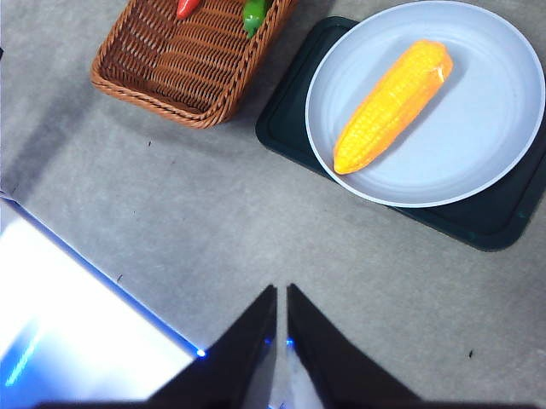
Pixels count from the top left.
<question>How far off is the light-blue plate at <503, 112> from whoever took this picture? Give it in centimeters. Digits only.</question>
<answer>33.5</answer>
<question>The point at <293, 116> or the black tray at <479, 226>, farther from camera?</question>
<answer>point at <293, 116></answer>
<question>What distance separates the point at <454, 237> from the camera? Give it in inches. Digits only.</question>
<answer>12.8</answer>
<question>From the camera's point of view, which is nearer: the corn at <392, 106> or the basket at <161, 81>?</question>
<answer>corn</answer>
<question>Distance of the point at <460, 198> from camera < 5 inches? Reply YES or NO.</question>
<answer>NO.</answer>
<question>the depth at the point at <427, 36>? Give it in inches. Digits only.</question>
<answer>14.9</answer>
